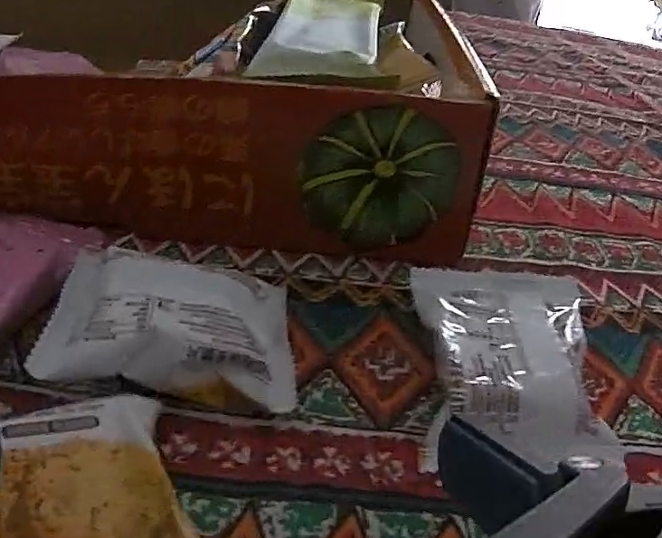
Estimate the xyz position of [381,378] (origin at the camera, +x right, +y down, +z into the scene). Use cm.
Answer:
(1.6, 3.5, 21.3)

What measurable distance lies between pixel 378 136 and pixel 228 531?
5.59 inches

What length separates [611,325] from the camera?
0.246m

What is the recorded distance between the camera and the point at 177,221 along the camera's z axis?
25.7 cm

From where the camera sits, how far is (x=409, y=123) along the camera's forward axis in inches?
9.13

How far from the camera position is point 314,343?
0.223m

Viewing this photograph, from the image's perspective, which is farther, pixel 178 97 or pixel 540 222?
pixel 540 222

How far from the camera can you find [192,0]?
0.419 metres

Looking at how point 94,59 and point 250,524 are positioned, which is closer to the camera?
point 250,524

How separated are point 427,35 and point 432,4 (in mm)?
18

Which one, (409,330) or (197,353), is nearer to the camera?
(197,353)

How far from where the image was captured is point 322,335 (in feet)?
0.746

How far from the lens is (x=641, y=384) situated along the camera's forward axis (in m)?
0.219

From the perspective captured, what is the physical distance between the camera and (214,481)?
0.563ft

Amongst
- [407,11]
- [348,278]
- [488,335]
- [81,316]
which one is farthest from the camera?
[407,11]

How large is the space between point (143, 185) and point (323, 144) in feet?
0.232

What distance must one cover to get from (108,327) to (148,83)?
0.093m

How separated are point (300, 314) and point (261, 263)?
3.4 cm

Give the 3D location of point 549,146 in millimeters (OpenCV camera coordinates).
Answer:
(134, -73, 391)

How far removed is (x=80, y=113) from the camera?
229 millimetres

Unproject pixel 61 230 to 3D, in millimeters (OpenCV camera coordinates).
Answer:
(-100, -15, 236)

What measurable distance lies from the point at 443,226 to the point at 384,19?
22.3cm

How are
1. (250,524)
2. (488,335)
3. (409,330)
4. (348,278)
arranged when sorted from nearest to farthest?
(250,524)
(488,335)
(409,330)
(348,278)
